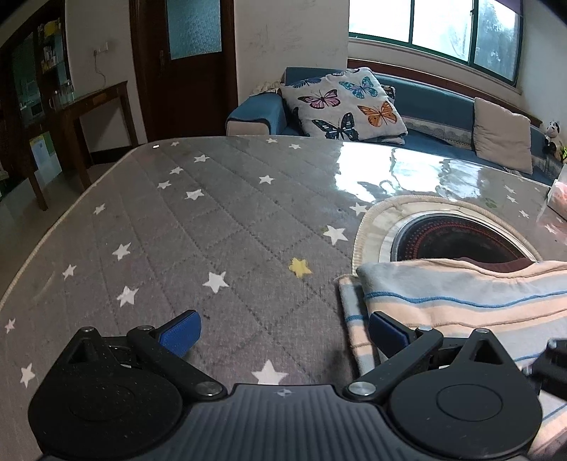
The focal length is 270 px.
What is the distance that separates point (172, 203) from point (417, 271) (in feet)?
0.964

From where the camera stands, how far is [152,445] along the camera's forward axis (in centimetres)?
3.8

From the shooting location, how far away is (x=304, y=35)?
133.1 centimetres

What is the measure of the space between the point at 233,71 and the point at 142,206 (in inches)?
67.65

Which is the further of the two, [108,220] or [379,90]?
[379,90]

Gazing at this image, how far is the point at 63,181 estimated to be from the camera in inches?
76.18

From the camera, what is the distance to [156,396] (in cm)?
5.3

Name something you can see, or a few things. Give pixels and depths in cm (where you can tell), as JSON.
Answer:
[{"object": "wooden side table", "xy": [76, 137]}, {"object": "grey star-patterned table cover", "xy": [213, 230], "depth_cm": 27.5}, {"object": "folded striped garment", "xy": [460, 301], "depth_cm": 19.0}, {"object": "butterfly pillow", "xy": [344, 103], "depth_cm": 122.6}]

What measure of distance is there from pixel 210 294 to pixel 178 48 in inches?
94.89

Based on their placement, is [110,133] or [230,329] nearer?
[230,329]

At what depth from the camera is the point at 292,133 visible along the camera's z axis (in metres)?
1.323

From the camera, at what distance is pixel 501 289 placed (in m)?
0.207

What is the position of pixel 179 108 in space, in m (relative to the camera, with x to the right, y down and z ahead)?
(-0.897, -1.196, 1.878)

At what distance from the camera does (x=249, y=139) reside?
470mm

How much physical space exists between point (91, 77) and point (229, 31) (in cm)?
133.8

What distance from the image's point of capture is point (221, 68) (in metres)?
1.633

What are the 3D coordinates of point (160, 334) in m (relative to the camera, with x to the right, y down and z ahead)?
(-0.053, 0.036, 0.099)

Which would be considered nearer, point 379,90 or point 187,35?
point 379,90
